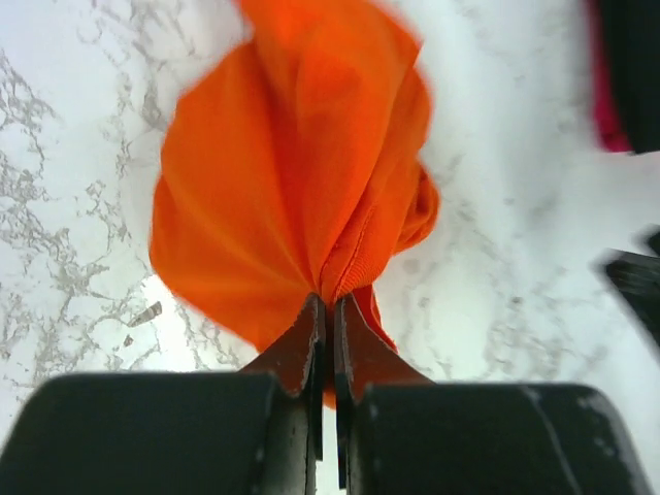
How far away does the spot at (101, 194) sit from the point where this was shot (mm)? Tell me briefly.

266 mm from the camera.

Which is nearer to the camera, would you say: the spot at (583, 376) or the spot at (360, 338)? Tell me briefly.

The spot at (360, 338).

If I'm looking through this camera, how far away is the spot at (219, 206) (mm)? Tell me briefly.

Depth: 225 mm.

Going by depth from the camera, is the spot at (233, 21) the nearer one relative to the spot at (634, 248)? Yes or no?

Yes

